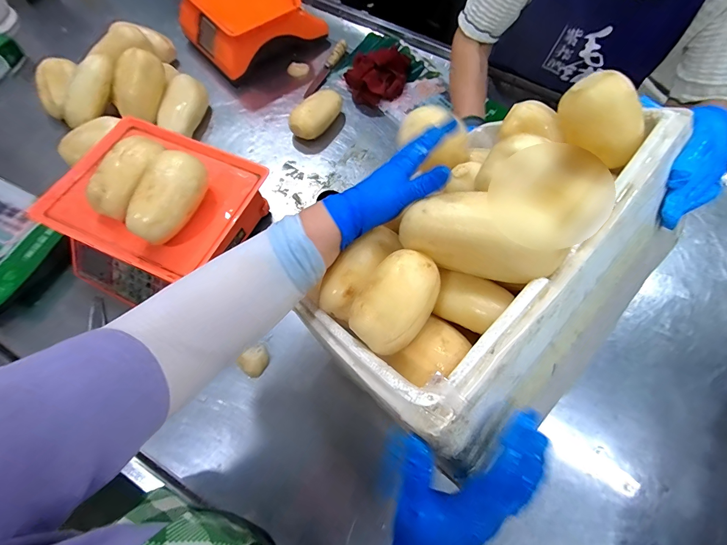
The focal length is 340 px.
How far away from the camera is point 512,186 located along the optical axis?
1.125 ft

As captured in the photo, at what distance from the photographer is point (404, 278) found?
1.015ft

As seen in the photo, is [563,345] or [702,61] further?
[702,61]

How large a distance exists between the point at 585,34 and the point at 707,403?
2.209 feet

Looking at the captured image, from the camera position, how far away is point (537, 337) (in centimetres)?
29.0

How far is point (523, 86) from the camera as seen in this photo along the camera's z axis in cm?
85.5

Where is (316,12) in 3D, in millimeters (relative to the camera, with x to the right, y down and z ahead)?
(-129, -720, 930)

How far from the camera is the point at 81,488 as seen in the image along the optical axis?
0.213 meters

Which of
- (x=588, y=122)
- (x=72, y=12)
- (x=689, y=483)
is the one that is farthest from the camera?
(x=72, y=12)

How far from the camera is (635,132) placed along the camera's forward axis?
372 mm

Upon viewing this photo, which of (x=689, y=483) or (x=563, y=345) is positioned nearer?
(x=563, y=345)

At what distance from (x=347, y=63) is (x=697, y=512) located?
1121 mm

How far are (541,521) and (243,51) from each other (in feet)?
3.531

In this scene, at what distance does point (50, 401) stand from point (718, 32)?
0.904m

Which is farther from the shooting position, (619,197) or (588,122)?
(588,122)

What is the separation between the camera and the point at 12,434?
180mm

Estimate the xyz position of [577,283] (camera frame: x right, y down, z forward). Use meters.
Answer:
(0.192, 0.010, 0.302)

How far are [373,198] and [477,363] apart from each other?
7.12 inches

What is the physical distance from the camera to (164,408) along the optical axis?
26.2 cm

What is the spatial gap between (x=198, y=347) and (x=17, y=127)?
928 mm

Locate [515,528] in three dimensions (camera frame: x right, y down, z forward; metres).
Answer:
(0.220, 0.373, 0.489)

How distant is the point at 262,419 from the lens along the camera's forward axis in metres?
0.539

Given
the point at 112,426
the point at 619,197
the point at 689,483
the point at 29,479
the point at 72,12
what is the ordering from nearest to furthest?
the point at 29,479 < the point at 112,426 < the point at 619,197 < the point at 689,483 < the point at 72,12
